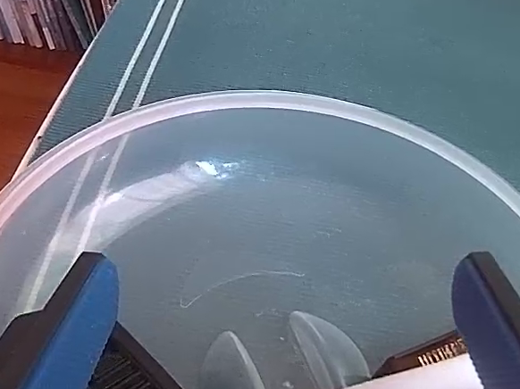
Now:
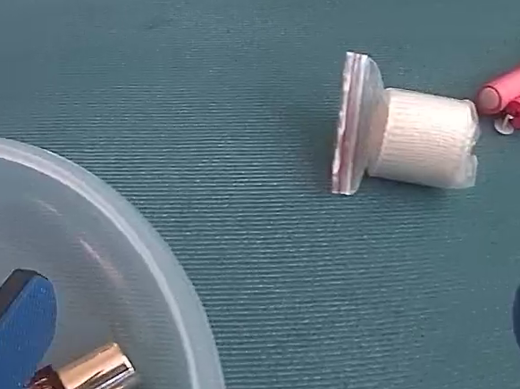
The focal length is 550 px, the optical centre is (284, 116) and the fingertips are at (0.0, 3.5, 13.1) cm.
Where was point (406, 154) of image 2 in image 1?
out of view
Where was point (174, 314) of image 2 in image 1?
out of view
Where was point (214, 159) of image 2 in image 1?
[519, 169]
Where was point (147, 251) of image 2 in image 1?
out of view
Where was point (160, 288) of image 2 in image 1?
out of view
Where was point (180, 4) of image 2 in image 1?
[446, 28]
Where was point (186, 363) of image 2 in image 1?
out of view
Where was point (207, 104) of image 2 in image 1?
[500, 122]
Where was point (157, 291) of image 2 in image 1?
out of view
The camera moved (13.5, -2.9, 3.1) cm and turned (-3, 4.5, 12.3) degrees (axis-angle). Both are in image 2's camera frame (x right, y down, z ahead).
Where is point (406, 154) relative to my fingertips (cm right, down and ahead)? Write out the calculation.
In image 1: out of view, so can't triangulate
Depth ≈ 22.1 cm
Right of the camera = (x − centre x) × depth ÷ focal length = (406 − 284) × 22.1 ÷ 550 = 4.9 cm
Down from the camera = (y − centre y) × depth ÷ focal length = (154 − 116) × 22.1 ÷ 550 = 1.5 cm
From the fingertips = (right, down, depth) − fingertips = (4.9, 1.5, 22.1) − (0.0, 3.5, 13.1) = (4.9, -2.0, 9.0) cm
Between the fingers? no
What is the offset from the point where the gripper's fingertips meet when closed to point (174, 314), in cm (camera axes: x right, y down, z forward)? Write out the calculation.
In image 1: out of view, so can't triangulate
Depth ≈ 15.5 cm
Right of the camera ≈ -3.3 cm
Down from the camera ≈ 5.9 cm
From the fingertips = (right, down, depth) − fingertips = (-3.3, 5.9, 15.5) − (0.0, 3.5, 13.1) = (-3.3, 2.4, 2.4) cm
Between the fingers? no
